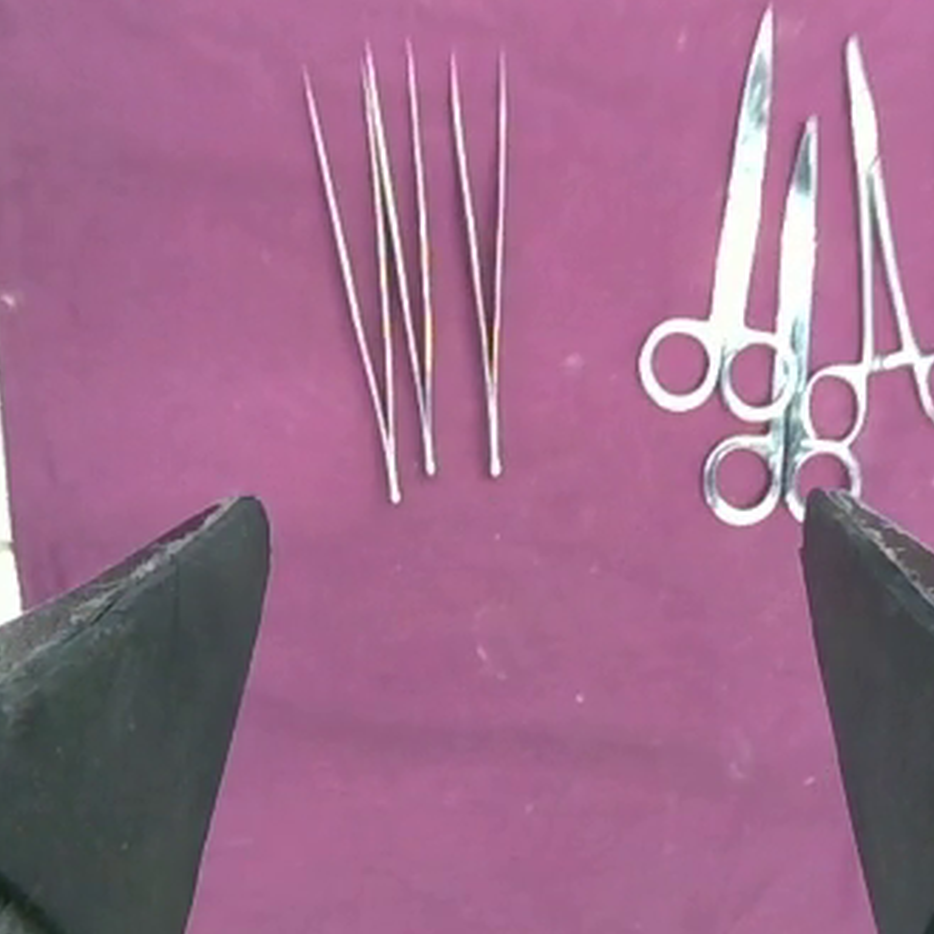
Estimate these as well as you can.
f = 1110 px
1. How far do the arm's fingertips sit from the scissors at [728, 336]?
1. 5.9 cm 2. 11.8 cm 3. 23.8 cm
3
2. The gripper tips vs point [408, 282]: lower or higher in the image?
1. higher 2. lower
2
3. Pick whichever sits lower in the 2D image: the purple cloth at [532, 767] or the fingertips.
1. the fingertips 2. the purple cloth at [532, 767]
2
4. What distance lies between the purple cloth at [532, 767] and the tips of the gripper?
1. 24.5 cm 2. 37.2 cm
1
